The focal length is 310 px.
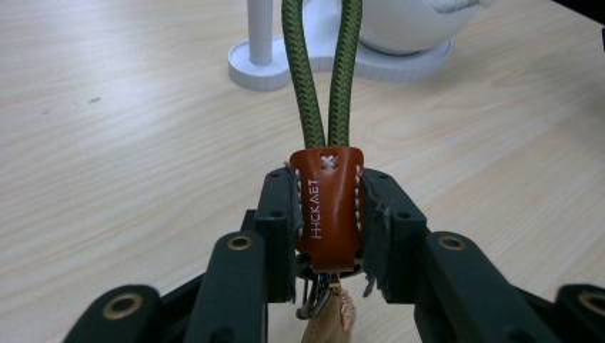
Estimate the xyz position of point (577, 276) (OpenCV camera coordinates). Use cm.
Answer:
(17.4, 6.6, 19.4)

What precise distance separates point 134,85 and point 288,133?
13.8cm

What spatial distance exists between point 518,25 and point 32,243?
54.6 centimetres

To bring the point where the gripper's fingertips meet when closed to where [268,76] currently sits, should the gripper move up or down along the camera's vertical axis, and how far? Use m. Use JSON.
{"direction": "up", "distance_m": 0.088}

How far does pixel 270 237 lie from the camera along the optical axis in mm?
75

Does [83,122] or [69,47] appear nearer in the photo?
[83,122]

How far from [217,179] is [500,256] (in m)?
0.191

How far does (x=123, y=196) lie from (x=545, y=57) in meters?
0.455

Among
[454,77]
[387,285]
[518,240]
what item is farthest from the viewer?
[454,77]

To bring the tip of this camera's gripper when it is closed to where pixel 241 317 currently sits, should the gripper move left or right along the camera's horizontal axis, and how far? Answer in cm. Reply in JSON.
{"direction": "left", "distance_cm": 1.9}

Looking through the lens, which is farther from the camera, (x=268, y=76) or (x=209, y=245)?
(x=268, y=76)

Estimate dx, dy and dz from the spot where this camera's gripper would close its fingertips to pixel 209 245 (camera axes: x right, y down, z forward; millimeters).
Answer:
(-65, 36, 68)

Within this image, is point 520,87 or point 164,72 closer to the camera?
point 164,72

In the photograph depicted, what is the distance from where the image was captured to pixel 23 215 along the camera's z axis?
0.591 ft

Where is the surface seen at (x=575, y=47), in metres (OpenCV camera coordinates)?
(0.339, -0.153, 0.382)

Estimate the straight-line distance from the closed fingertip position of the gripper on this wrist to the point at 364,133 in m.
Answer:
0.148

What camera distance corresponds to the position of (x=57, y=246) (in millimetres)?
171

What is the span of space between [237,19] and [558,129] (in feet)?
1.107

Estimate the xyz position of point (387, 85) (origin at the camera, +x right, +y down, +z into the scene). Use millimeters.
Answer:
(80, -82, 294)

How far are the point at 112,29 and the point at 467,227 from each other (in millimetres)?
362

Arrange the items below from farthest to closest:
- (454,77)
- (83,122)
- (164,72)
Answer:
(454,77)
(164,72)
(83,122)

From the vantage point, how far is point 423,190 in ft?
0.731

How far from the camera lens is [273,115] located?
253mm

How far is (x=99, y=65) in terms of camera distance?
268 millimetres

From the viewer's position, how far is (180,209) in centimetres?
19.3

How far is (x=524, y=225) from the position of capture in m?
0.214

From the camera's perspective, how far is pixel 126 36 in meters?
0.299
